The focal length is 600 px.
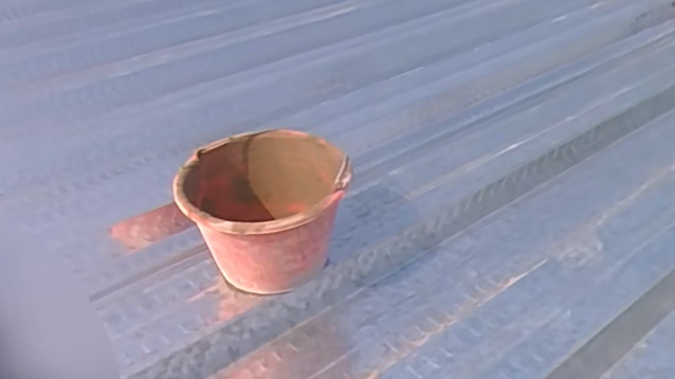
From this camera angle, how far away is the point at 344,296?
89.6cm

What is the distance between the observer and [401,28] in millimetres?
1752

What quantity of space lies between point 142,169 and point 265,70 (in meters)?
0.459

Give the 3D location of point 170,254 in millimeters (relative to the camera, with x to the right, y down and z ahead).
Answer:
(-277, 108, 1002)

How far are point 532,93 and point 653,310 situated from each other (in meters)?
0.697

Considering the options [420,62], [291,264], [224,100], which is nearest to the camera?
[291,264]

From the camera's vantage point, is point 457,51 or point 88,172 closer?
point 88,172

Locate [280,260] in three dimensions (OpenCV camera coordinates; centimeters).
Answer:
(-7.4, 9.4, 79.1)

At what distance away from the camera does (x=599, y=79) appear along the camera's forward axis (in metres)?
1.437

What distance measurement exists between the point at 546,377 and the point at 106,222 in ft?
2.387

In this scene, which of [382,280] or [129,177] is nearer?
[382,280]

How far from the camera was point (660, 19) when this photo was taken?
70.13 inches

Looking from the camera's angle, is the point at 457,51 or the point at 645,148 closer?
the point at 645,148

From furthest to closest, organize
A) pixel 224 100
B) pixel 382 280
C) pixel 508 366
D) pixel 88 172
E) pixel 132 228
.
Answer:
pixel 224 100 > pixel 88 172 > pixel 132 228 > pixel 382 280 > pixel 508 366

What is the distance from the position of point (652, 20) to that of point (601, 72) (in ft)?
1.548

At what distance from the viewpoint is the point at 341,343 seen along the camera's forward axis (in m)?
0.828

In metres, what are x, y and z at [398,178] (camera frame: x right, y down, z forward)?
(0.111, -0.020, 1.103)

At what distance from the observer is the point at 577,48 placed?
160.8 cm

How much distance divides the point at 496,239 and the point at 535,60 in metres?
0.726

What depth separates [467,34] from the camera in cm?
175.6

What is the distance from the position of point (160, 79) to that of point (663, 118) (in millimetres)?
1188

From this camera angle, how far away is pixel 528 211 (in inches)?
42.15

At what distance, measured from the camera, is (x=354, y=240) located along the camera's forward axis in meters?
0.940
